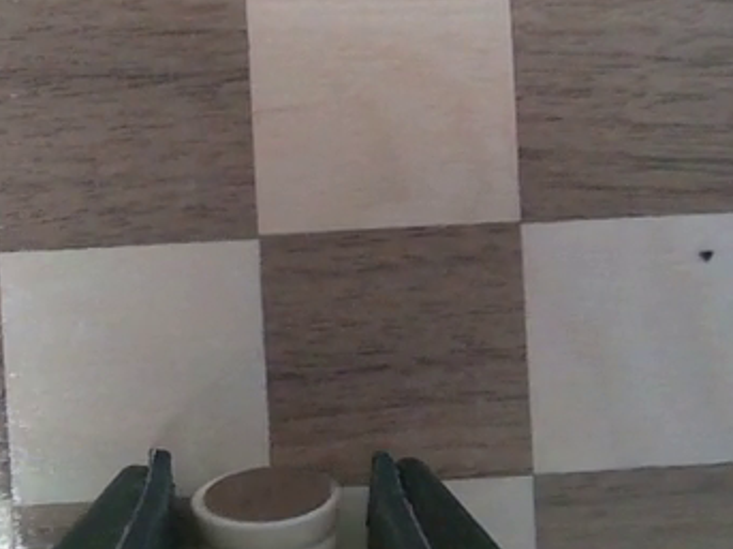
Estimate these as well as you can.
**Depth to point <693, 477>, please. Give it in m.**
Estimated at 0.106 m.

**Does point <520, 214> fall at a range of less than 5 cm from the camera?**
No.

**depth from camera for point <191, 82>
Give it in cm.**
Maybe 9.4 cm.

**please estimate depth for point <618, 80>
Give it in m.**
Around 0.101 m.

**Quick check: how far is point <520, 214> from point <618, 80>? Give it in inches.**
My estimate is 0.8 in.

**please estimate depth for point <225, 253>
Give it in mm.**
Estimated at 96 mm.

